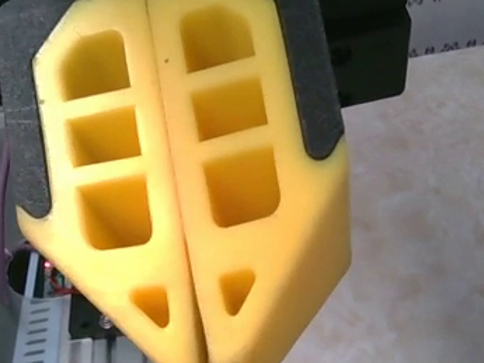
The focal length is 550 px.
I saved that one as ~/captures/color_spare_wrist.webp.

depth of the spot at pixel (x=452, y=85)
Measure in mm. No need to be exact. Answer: 679 millimeters
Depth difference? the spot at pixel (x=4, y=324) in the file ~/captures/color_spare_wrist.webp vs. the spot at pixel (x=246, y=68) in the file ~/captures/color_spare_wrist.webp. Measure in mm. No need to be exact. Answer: 384 millimeters
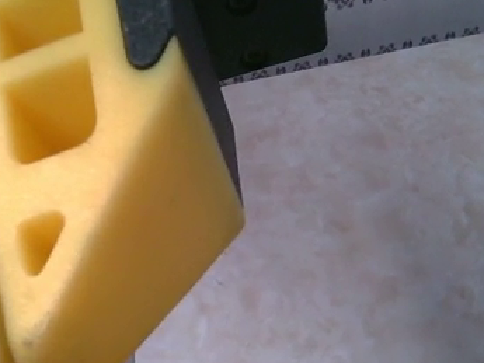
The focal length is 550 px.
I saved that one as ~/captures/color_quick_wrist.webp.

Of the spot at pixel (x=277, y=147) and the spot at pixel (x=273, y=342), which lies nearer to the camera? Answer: the spot at pixel (x=273, y=342)
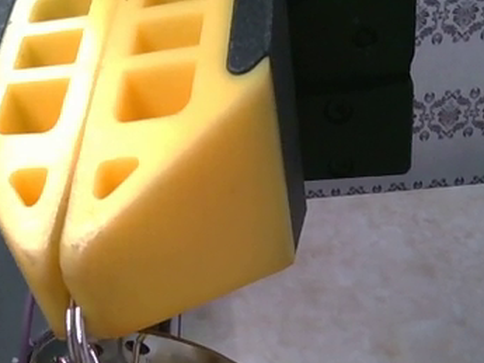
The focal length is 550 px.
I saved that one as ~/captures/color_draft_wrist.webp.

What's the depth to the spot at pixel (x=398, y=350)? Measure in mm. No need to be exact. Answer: 503 millimeters
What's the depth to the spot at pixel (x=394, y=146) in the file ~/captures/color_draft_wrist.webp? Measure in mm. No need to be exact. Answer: 136 millimeters
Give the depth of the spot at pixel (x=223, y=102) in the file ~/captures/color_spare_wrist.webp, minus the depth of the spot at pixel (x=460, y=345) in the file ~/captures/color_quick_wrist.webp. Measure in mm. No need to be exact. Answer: -314 millimeters
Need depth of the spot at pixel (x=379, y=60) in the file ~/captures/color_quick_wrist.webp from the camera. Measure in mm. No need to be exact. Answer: 701 millimeters
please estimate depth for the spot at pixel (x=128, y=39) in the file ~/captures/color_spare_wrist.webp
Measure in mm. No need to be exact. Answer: 86 millimeters
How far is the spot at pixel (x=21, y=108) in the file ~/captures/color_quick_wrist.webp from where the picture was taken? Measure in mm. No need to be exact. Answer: 63 millimeters
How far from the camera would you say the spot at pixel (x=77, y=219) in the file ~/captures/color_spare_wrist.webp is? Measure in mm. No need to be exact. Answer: 80 millimeters
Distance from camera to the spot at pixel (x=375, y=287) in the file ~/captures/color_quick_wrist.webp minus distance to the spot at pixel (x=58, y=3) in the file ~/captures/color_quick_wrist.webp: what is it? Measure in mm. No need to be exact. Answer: 379 millimeters
